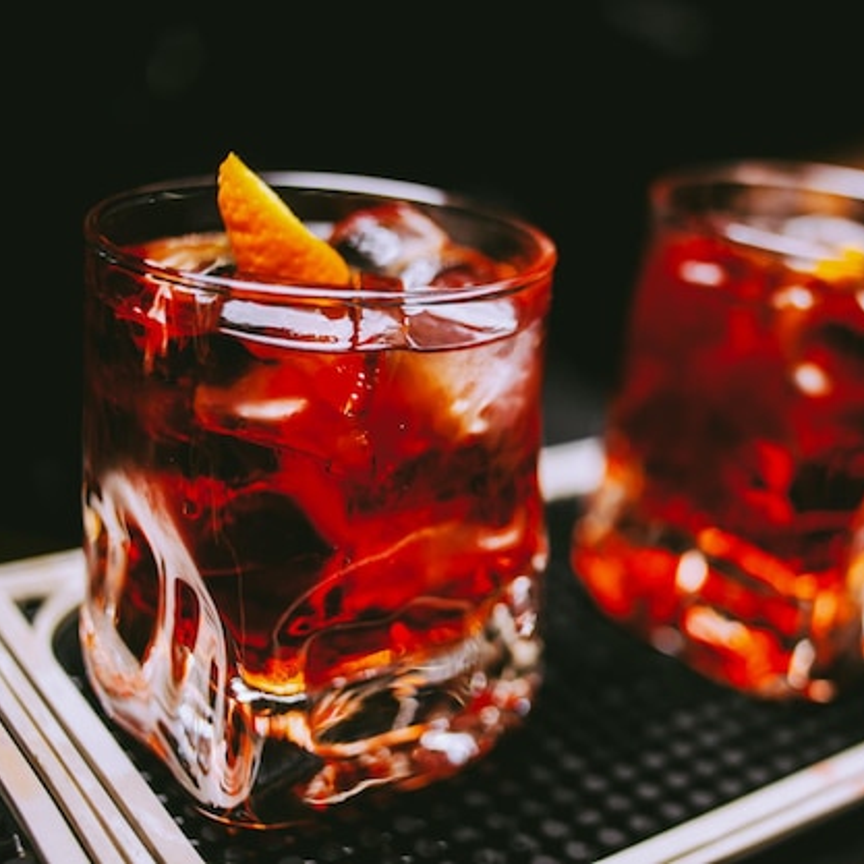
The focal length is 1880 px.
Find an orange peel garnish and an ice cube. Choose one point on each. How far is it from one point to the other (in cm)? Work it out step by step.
Orange peel garnish: pixel (272, 233), depth ~ 31.7 cm
Ice cube: pixel (392, 243), depth ~ 33.8 cm
Offset across the image ~ 1.8 cm
Depth offset = 33.8 - 31.7 = 2.1 cm
Straight-line distance = sqrt(offset across the image**2 + depth offset**2) = sqrt(1.8**2 + 2.1**2) = 2.8 cm
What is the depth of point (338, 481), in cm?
31.0
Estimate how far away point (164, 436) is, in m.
0.310
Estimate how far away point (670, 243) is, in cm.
39.4
